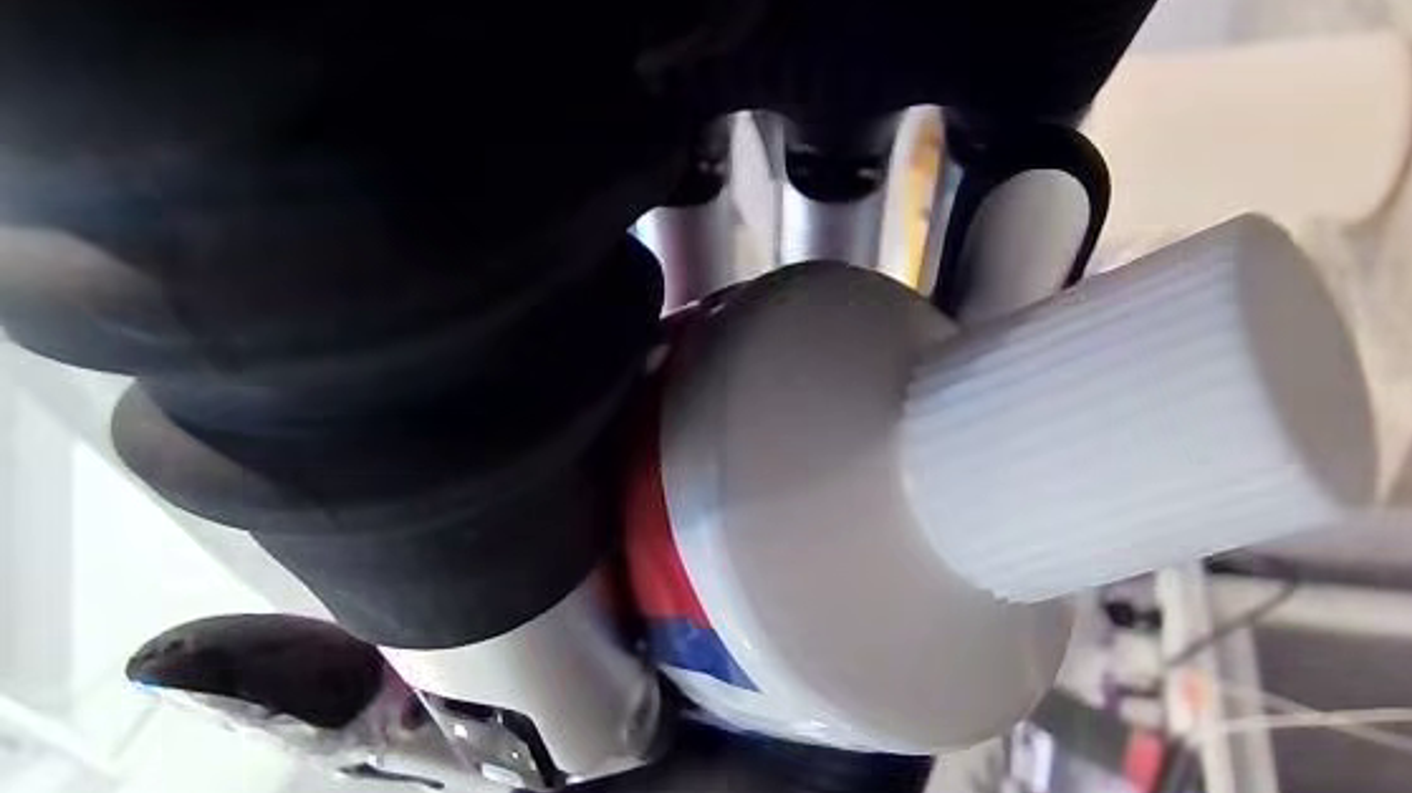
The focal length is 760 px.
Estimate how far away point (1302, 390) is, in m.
0.063
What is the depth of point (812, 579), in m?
0.074
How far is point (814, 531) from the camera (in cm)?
7.3
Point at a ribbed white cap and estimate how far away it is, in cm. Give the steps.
Position in the image: (1165, 415)
Endpoints: (918, 519), (1350, 342)
Size in the image = √((1350 - 918)² + (519 - 342)²) = 467 px
Actual size ≈ 4.2 cm
Distance from the camera = focal length · actual size / size in the image = 760 · 4.2 / 467 = 6.8 cm
